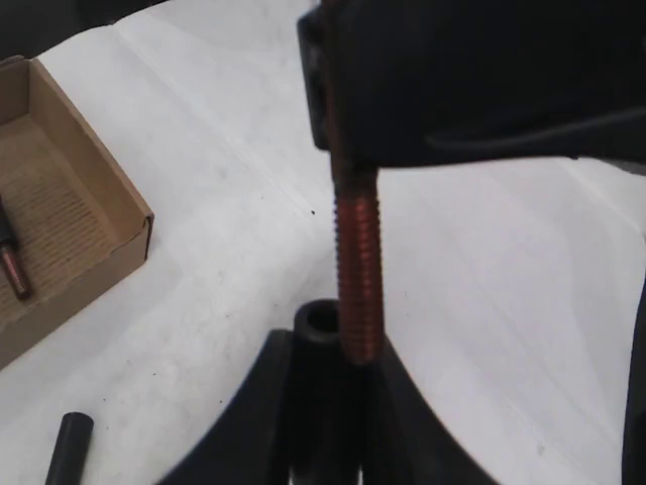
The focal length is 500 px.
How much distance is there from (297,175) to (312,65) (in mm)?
325

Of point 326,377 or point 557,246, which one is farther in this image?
point 557,246

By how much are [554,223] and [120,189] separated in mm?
386

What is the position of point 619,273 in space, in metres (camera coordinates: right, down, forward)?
(0.273, 0.048, 0.464)

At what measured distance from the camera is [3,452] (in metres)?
0.236

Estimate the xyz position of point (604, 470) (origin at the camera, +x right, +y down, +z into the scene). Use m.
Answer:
(0.185, 0.164, 0.331)

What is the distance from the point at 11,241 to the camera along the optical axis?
27.9cm

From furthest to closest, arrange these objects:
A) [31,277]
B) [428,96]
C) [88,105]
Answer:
[88,105], [31,277], [428,96]

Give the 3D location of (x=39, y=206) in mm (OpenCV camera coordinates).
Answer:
(-174, -9, 309)

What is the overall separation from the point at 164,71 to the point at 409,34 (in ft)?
1.287

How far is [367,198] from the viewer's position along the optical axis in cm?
8.0

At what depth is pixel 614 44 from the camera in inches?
3.12

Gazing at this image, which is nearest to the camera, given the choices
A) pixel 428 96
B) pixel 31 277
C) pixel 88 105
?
pixel 428 96

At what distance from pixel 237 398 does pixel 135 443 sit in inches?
7.91

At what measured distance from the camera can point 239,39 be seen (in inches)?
18.90

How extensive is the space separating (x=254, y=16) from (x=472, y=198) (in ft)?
0.930

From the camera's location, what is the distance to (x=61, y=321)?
273 mm

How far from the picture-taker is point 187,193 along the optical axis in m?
0.360

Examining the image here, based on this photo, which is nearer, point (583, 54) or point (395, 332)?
point (583, 54)

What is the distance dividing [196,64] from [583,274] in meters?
0.390

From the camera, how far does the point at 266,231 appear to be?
363mm

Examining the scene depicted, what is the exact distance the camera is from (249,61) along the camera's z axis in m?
0.468
